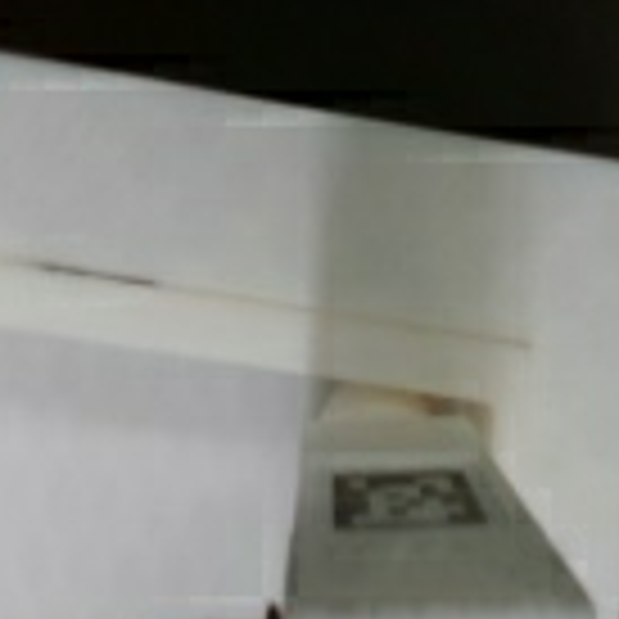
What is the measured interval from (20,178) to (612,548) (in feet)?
0.372

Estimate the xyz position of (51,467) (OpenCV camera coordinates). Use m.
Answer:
(-0.055, 0.019, 0.161)

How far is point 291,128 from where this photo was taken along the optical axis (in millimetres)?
128

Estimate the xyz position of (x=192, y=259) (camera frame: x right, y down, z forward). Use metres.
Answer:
(-0.021, -0.005, 0.131)

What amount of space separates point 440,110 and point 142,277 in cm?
6.5

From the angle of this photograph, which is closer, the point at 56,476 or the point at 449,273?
the point at 449,273

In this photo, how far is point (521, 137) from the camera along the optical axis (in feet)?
0.498

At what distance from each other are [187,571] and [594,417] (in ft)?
0.291

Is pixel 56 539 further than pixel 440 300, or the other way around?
pixel 56 539

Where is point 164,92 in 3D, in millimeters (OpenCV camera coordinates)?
(-25, -22, 129)

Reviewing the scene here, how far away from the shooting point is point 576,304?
0.127 m

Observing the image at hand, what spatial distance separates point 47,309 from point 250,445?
0.149 feet

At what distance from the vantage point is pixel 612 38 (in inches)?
5.88

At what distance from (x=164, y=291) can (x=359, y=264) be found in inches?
1.38

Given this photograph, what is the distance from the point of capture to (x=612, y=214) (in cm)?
12.6

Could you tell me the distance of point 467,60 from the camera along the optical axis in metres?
0.151

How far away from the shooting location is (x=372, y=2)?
15.2 cm

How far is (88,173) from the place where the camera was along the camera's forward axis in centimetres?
13.1

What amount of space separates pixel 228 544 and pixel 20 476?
0.045 m

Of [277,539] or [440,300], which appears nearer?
[440,300]

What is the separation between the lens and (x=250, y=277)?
0.428 ft
